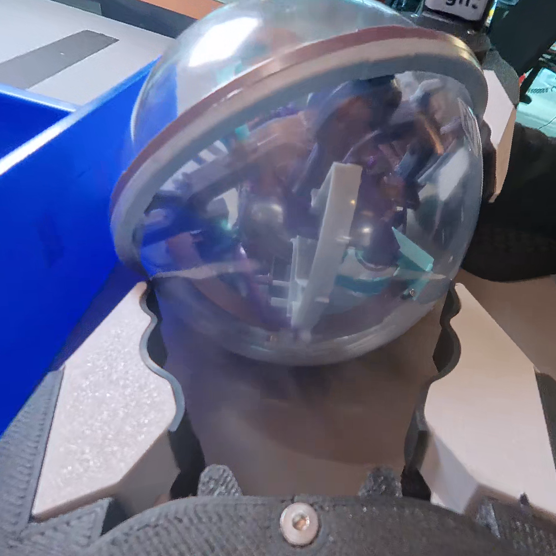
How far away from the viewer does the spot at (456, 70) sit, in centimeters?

9.4cm

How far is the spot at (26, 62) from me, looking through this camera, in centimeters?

40.3cm

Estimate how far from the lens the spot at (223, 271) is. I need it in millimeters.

111mm

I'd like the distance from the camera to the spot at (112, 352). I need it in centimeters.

9.1cm

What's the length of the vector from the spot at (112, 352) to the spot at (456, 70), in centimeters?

12.5cm

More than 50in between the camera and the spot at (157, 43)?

no

